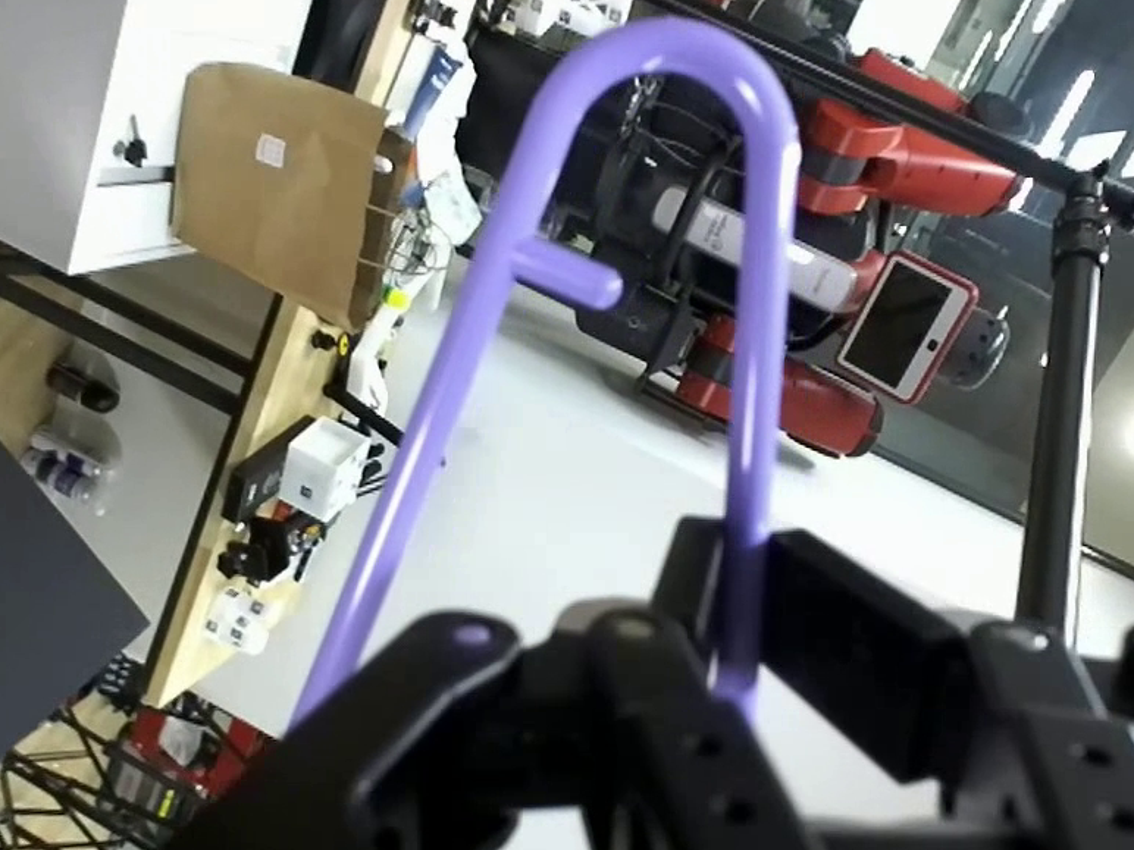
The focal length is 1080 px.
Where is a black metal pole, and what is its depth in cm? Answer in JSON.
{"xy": [1078, 244], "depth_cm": 64.4}
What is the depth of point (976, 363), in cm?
220.5
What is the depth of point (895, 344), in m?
2.216
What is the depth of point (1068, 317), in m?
0.582
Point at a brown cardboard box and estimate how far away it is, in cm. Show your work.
Location: (282, 185)
Edge pixels: (177, 169), (387, 218)
Span in pixels = √((387 − 177)² + (218 − 169)²) = 216 px
True span ≈ 28.4 cm
Distance = focal length × true span / span in pixels = 1080 × 28.4 / 216 = 142.0 cm
